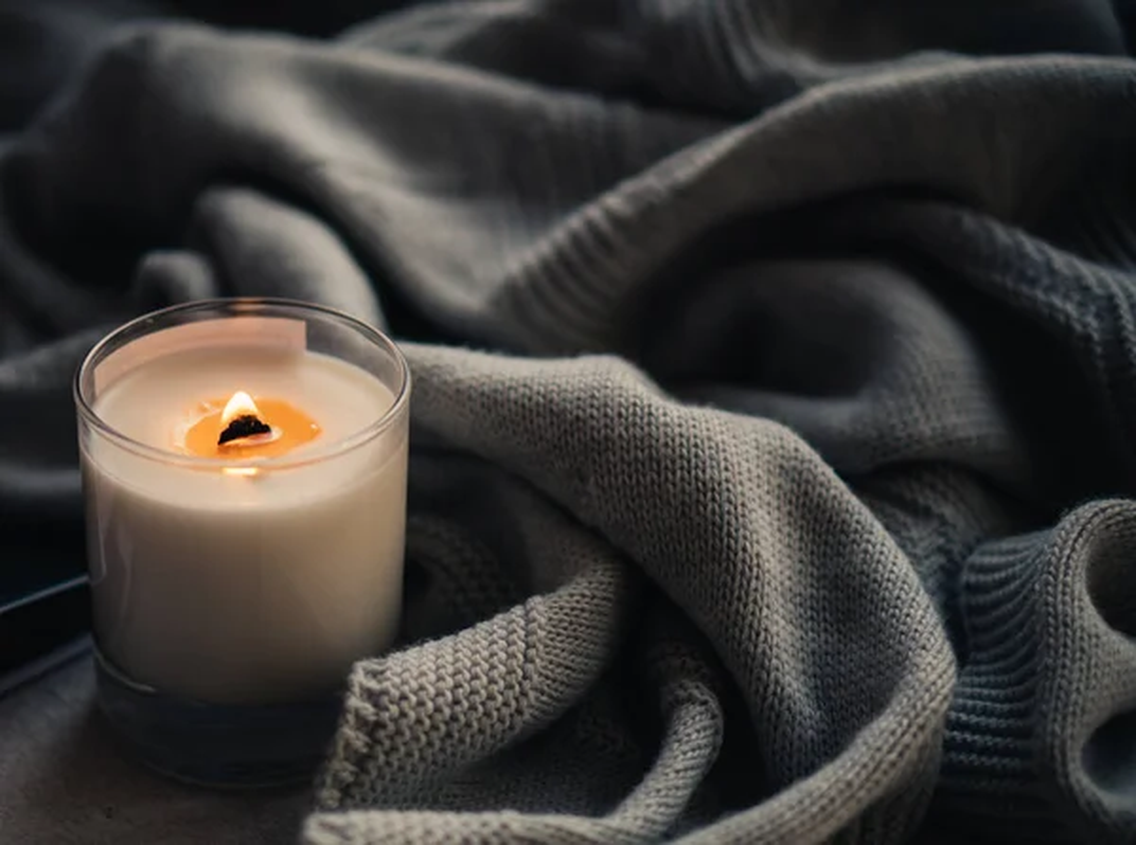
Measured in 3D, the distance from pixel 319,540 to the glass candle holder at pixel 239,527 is 2.0 cm.
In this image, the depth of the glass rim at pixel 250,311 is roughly 54.3 cm.
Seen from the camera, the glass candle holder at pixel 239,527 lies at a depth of 48.4 cm.
